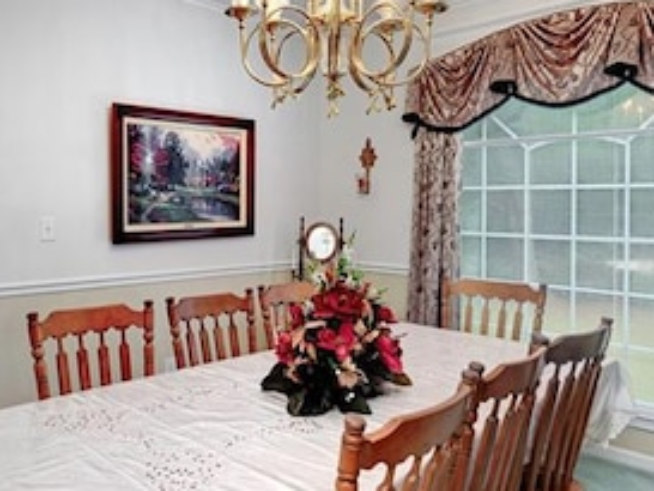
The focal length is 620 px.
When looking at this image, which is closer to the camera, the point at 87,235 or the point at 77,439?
the point at 77,439

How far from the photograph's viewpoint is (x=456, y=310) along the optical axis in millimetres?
3985

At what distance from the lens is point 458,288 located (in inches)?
130

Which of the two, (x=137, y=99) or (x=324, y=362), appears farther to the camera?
(x=137, y=99)

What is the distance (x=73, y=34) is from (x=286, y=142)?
5.74ft

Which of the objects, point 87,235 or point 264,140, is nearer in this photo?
point 87,235

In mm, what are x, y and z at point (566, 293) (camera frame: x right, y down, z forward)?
(1340, 265, 3806)

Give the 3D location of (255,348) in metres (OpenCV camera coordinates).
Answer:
(-0.36, 0.48, 2.95)

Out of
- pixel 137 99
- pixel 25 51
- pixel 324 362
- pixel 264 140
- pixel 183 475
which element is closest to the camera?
pixel 183 475

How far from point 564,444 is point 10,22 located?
3.06m

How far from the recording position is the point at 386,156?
4.38 m

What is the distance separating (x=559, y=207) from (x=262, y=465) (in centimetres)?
281

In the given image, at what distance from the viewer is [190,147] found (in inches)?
150

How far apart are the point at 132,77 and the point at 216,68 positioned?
67 cm

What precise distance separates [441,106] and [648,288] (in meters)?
1.52

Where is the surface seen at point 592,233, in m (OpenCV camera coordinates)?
(1.45, -0.08, 3.70)

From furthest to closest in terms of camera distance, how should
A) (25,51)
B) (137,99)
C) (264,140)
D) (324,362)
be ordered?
(264,140), (137,99), (25,51), (324,362)

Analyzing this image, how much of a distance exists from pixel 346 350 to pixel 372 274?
2.58m

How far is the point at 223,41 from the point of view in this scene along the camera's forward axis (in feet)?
13.2

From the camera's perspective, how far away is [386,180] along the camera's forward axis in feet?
14.4

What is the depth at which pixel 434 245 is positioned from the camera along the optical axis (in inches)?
158

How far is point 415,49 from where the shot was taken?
4.26 metres

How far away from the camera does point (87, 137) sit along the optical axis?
3.28m
